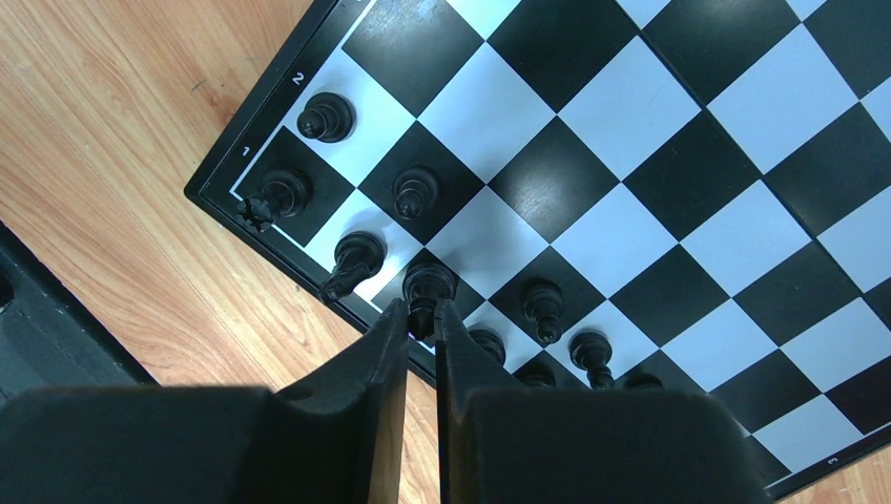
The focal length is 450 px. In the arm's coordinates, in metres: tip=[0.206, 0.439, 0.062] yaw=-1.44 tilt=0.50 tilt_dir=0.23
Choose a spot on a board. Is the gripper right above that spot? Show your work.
Board: at (647, 135)
Going straight down, the gripper lands at: (426, 290)
Offset right in the picture ≈ 0.071 m
Offset up in the picture ≈ 0.053 m
Picture right, in the arm's axes = (cos(yaw), sin(yaw)) = (cos(-1.44), sin(-1.44)) = (0.130, -0.991)
Picture up, in the arm's axes = (-sin(yaw), cos(yaw)) = (0.991, 0.130)
Move = offset right × picture right + offset up × picture up = 0.071 × (0.130, -0.991) + 0.053 × (0.991, 0.130) = (0.062, -0.063) m
New position = tip + move = (0.206, 0.439) + (0.062, -0.063) = (0.268, 0.376) m
Distance to move = √(0.062² + (-0.063)²) = 0.088 m
Lined up (within 0.02 m)? 0.088 ≥ 0.02, so no
